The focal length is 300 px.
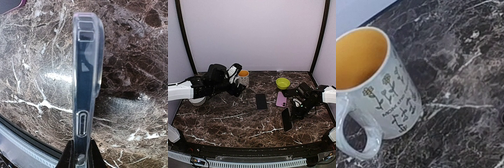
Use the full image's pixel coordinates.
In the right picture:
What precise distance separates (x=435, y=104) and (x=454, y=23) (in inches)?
5.85

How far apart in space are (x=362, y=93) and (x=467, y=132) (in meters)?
0.138

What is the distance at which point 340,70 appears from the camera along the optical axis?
345 mm

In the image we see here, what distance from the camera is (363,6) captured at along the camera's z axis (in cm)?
53.9

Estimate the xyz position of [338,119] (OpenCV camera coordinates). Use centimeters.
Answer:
(-8.1, 3.5, 28.6)

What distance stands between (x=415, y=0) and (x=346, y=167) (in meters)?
0.313

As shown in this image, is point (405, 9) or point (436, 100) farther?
point (405, 9)

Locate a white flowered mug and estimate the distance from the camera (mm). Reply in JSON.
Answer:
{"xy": [369, 88], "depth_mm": 289}

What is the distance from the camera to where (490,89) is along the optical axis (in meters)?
0.376

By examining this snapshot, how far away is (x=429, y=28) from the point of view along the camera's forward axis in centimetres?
47.4

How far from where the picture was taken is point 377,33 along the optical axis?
1.063ft

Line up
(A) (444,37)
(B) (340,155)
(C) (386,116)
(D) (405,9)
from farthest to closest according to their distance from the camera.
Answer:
(D) (405,9)
(A) (444,37)
(B) (340,155)
(C) (386,116)

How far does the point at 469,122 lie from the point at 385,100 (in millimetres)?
110

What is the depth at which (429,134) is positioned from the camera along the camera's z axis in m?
0.367

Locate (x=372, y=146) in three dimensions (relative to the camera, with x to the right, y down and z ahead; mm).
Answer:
(-57, 74, 346)

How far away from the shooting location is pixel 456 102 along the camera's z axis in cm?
38.0

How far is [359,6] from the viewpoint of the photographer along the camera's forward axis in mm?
533
